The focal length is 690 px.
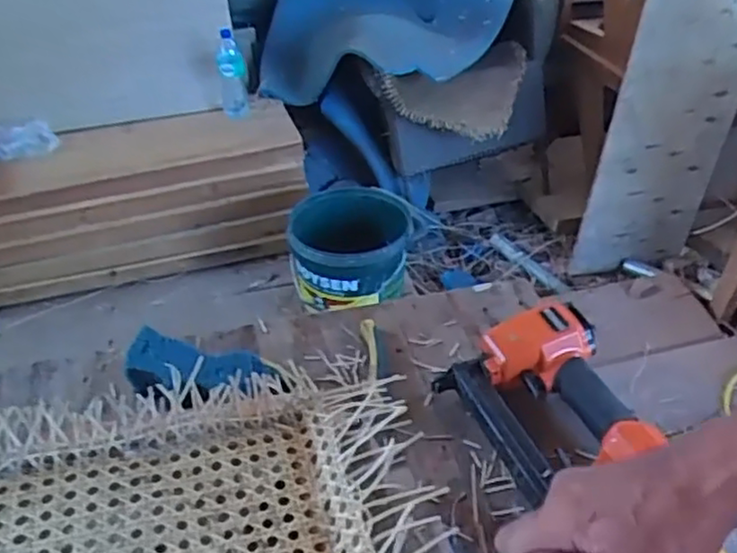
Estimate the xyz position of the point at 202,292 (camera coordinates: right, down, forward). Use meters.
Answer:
(-0.454, 0.043, 1.887)

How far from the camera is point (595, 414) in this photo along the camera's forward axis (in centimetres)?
65.0

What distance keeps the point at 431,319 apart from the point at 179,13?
3.816 feet

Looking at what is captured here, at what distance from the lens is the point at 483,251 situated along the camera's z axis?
7.373ft

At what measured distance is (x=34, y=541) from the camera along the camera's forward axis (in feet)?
1.421

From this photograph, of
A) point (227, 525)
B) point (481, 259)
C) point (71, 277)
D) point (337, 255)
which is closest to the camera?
point (227, 525)

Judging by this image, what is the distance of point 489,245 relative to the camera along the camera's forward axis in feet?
7.492

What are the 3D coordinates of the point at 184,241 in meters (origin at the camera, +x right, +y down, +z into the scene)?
(-0.484, -0.093, 1.816)

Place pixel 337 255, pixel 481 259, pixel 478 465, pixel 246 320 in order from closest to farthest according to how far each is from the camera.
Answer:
1. pixel 478 465
2. pixel 337 255
3. pixel 246 320
4. pixel 481 259

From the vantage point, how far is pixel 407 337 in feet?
2.460

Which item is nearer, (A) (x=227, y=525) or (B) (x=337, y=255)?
(A) (x=227, y=525)

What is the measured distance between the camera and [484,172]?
2360mm

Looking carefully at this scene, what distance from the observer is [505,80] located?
2109 millimetres

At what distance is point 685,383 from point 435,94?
999 millimetres

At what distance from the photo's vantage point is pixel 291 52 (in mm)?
1787

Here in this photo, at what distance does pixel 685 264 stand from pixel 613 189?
40.3 cm

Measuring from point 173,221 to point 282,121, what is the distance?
0.405 metres

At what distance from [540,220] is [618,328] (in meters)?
0.577

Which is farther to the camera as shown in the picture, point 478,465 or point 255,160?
point 255,160

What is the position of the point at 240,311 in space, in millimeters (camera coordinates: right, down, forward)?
(-356, 96, 1914)

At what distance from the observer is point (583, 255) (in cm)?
220.2

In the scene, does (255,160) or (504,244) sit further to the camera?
(504,244)

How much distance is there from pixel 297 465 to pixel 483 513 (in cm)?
19.4
